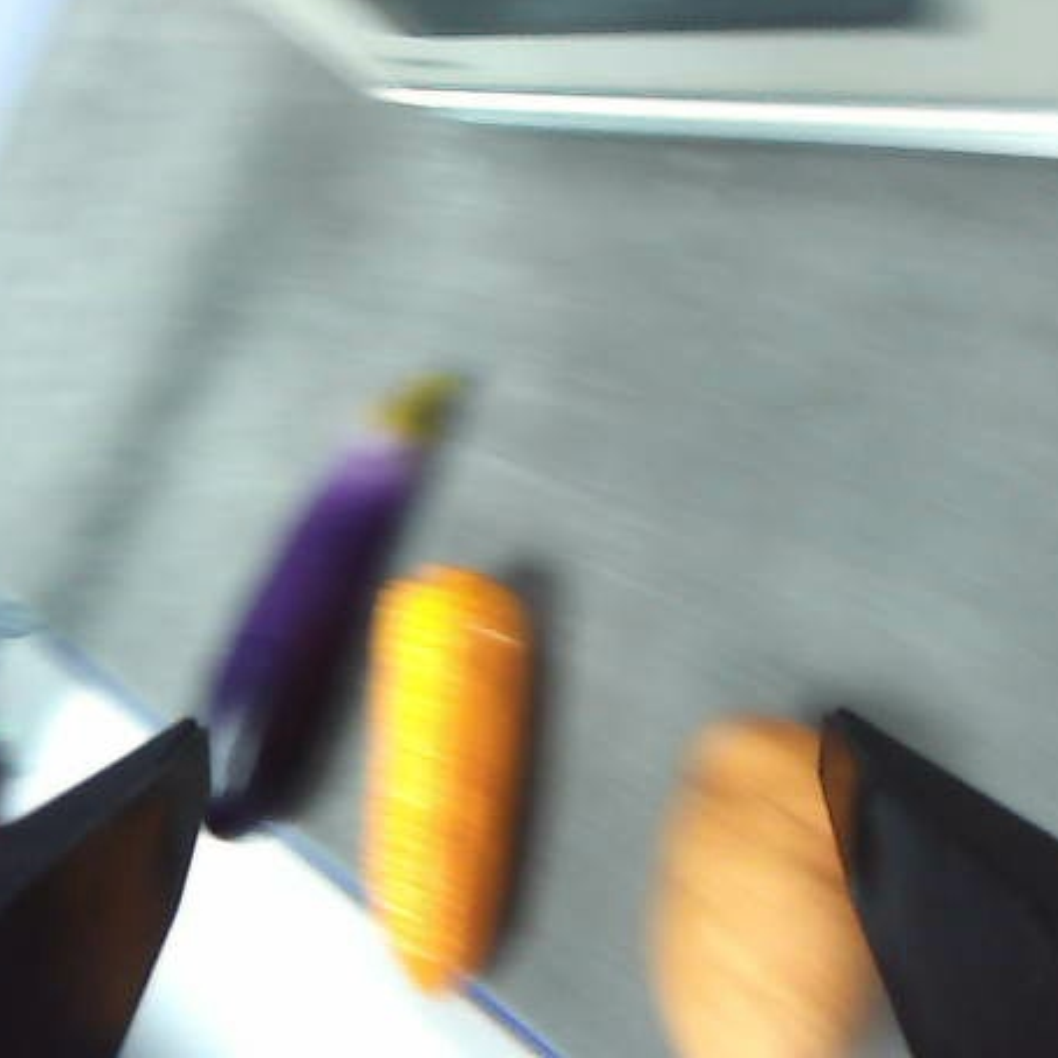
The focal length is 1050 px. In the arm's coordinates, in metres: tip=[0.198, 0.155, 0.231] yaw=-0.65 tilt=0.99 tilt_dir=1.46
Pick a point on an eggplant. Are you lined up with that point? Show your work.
Eggplant: at (311, 616)
Where the gripper would land if it went straight down: (1012, 881)
Offset right in the picture ≈ -0.232 m
Offset up in the picture ≈ 0.106 m
Picture right, in the arm's axes = (cos(yaw), sin(yaw)) = (cos(-0.65), sin(-0.65)) = (0.796, -0.605)
Picture up, in the arm's axes = (-sin(yaw), cos(yaw)) = (0.605, 0.796)
Move = offset right × picture right + offset up × picture up = -0.232 × (0.796, -0.605) + 0.106 × (0.605, 0.796) = (-0.121, 0.225) m
New position = tip + move = (0.198, 0.155) + (-0.121, 0.225) = (0.077, 0.380) m
Distance to move = √((-0.121)² + 0.225²) = 0.255 m
Lined up (within 0.02 m)? 0.255 ≥ 0.02, so no
